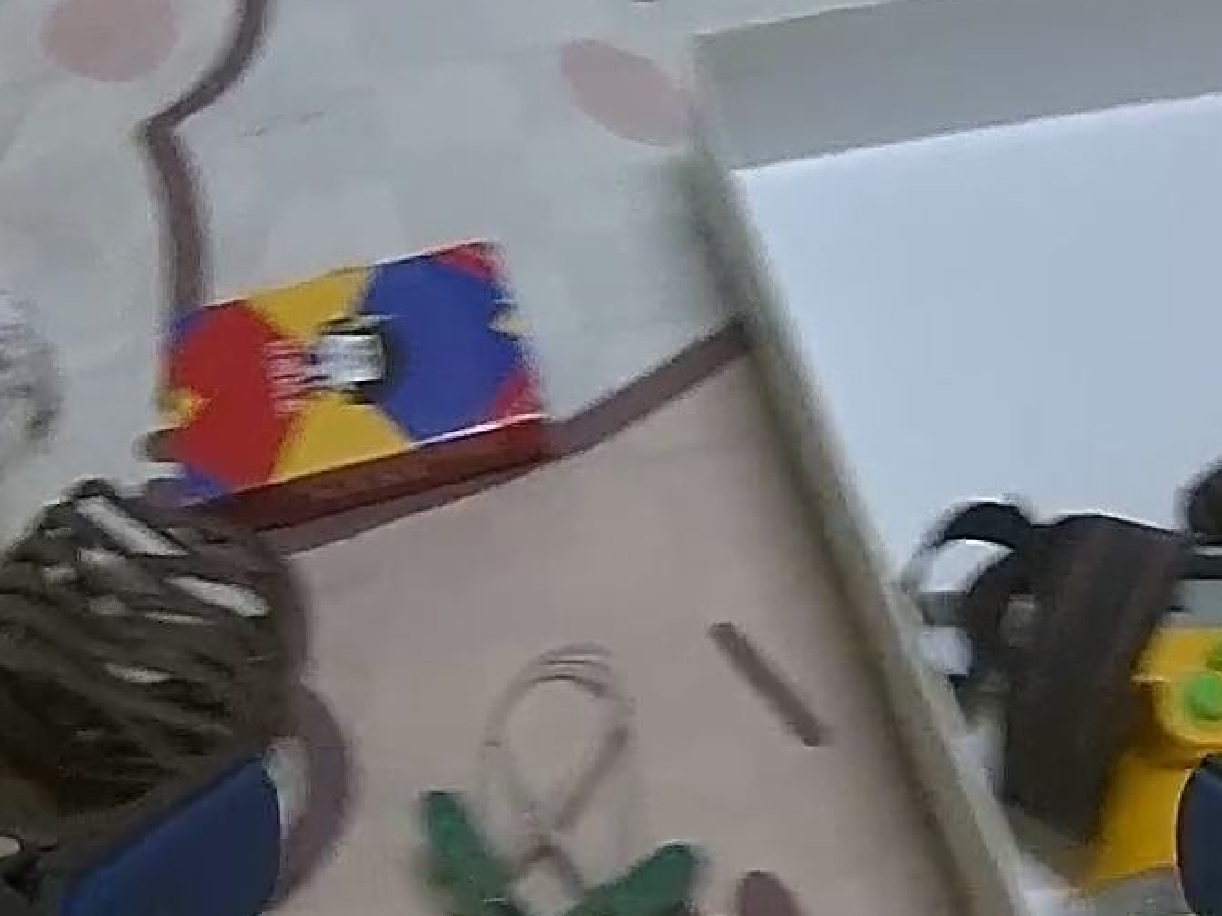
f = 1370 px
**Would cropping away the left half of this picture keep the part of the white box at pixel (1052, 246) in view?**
yes

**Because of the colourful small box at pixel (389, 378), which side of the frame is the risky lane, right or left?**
left

